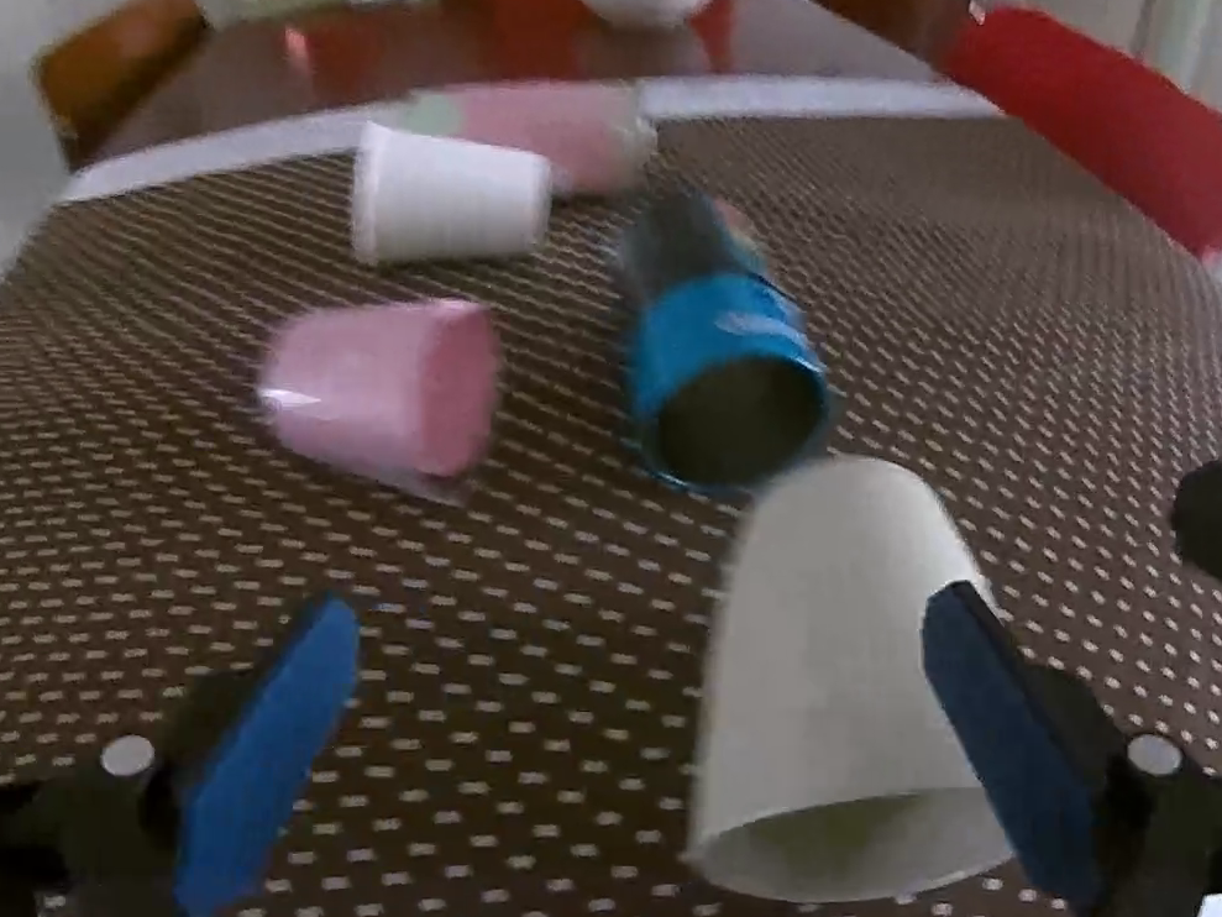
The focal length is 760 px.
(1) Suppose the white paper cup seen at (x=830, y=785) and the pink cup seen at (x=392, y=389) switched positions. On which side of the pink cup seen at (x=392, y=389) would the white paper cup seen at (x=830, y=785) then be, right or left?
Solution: Left.
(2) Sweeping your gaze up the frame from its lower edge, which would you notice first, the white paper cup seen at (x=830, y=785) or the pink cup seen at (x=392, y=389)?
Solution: The white paper cup.
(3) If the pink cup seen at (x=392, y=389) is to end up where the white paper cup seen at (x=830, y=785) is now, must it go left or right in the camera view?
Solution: Right.
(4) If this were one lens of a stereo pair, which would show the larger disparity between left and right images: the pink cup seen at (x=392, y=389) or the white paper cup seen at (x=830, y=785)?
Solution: The white paper cup.
